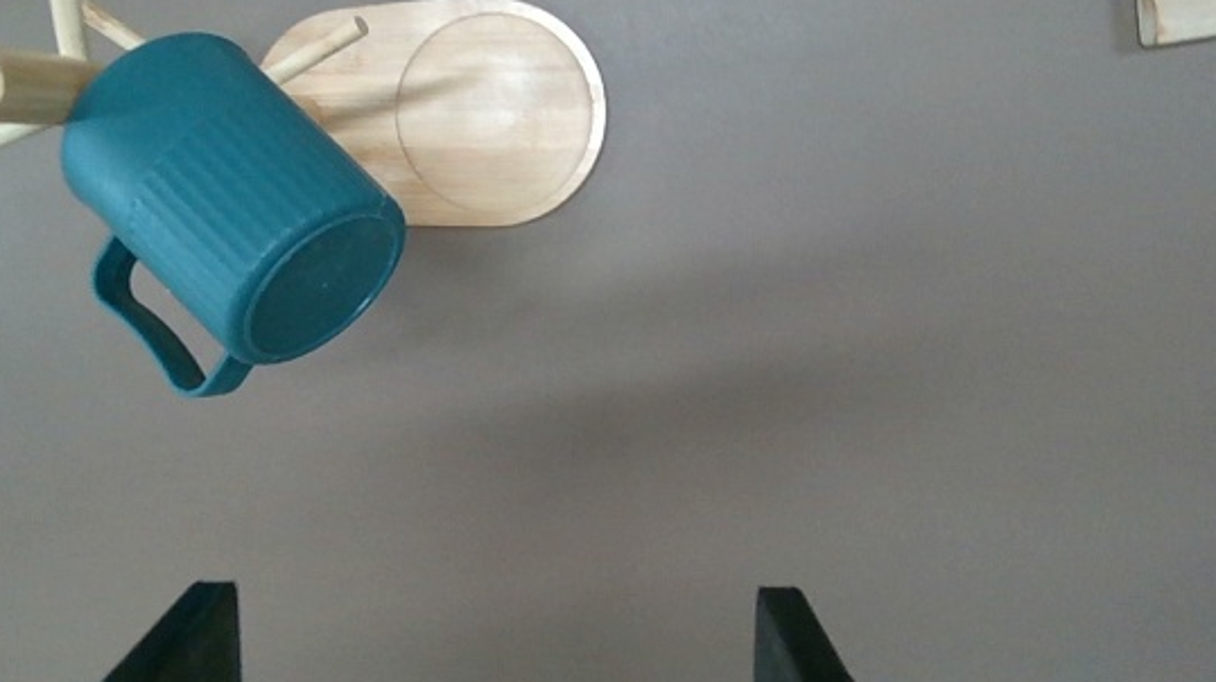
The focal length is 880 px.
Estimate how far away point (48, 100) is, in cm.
28.3
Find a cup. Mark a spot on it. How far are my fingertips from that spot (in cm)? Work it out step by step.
Where the fingertips would meet: at (501, 602), depth ≈ 16.4 cm
Cup: at (220, 188), depth ≈ 28.1 cm
Forward = object depth − fingertip depth = 28.1 − 16.4 = 11.7 cm
Right of the fingertips ≈ -9.8 cm
Down from the fingertips ≈ -8.9 cm
Straight-line distance = √(forward² + right² + down²) = √(11.7² + (-9.8)² + (-8.9)²) = 17.7 cm
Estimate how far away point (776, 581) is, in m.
0.561
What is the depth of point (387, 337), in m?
0.557
